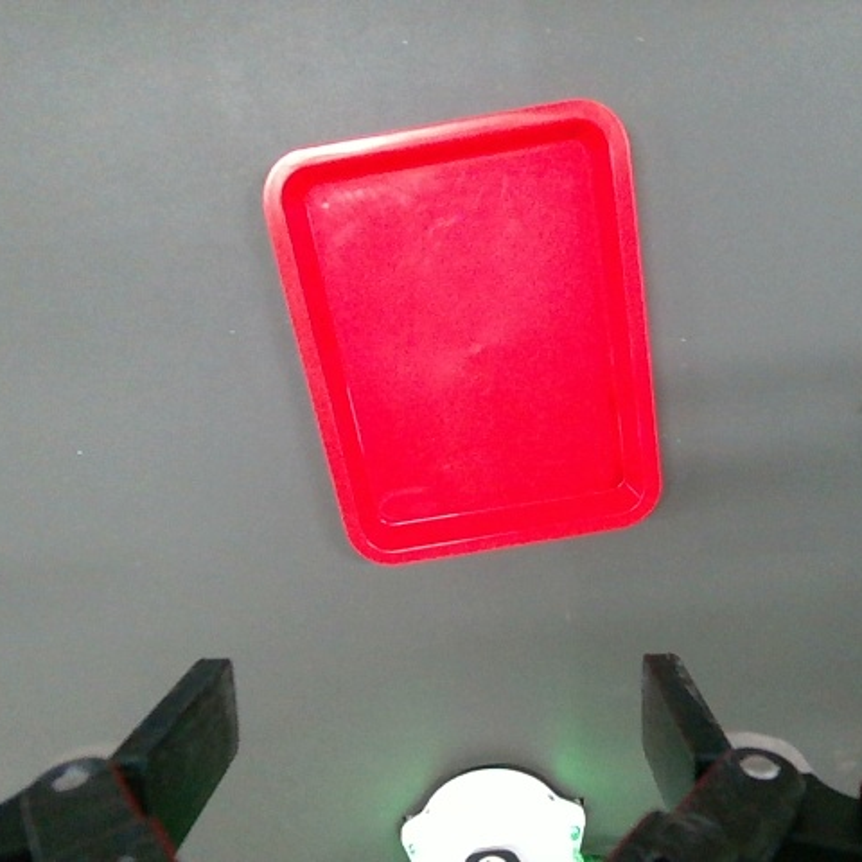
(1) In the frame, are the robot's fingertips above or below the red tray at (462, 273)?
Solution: Below.
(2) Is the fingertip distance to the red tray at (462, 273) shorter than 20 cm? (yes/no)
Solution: No.
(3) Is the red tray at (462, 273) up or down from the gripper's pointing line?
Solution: Up.
